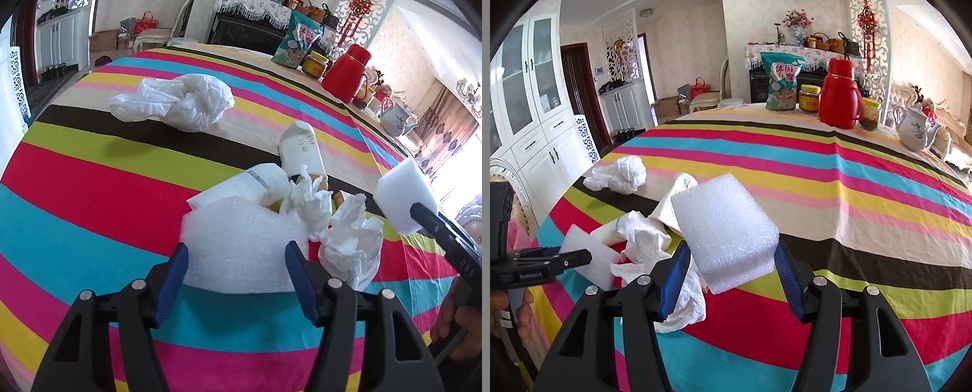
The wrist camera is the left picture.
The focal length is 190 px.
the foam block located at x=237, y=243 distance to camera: 113 mm.
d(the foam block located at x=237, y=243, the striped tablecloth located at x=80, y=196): 146 mm.
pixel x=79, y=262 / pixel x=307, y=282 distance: 155 mm.
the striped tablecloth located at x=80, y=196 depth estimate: 130 mm.
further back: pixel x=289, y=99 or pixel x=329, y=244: Pixel x=289, y=99.
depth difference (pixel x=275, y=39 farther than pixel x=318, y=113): 1304 mm.
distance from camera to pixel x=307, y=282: 78 mm.
